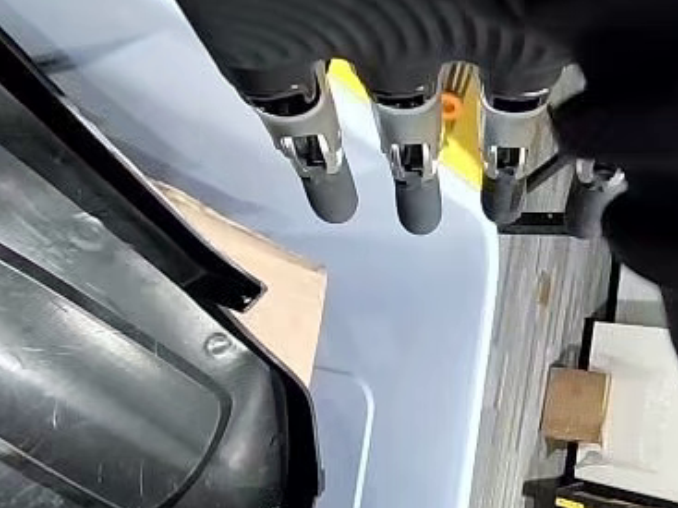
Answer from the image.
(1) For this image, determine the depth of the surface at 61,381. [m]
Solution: Roughly 0.250 m.
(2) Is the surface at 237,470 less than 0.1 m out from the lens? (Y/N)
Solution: N
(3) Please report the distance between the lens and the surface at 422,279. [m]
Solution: 0.420 m.
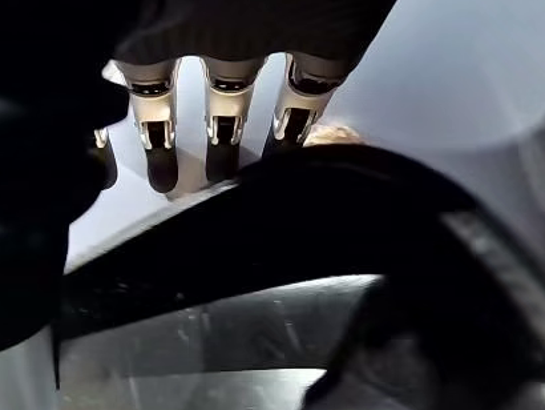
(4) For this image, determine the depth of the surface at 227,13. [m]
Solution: Roughly 0.079 m.
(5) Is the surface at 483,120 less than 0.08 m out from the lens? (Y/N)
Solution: N
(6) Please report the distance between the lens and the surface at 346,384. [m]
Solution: 0.130 m.
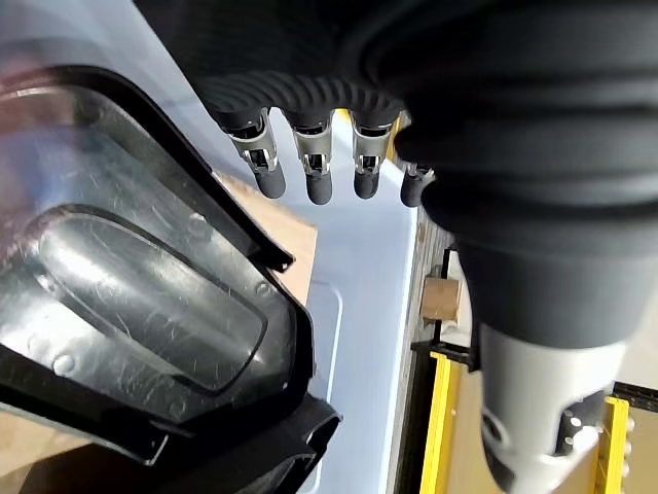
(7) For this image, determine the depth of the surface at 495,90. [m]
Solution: Roughly 0.046 m.
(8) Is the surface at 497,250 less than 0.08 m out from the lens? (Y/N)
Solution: Y
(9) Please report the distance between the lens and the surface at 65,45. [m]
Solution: 0.164 m.
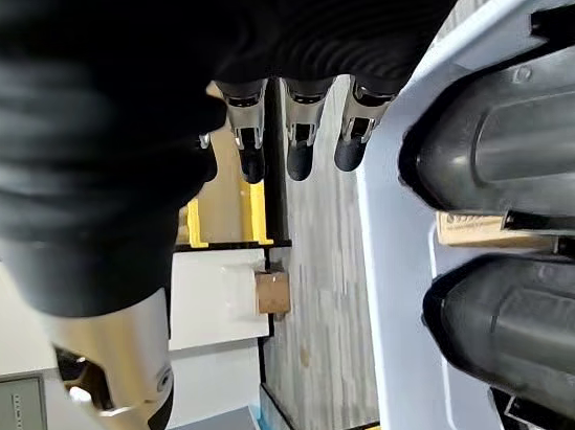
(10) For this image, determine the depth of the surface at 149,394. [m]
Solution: Roughly 0.073 m.
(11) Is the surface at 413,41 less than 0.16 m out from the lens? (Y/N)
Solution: Y
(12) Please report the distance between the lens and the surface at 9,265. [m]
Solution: 0.055 m.
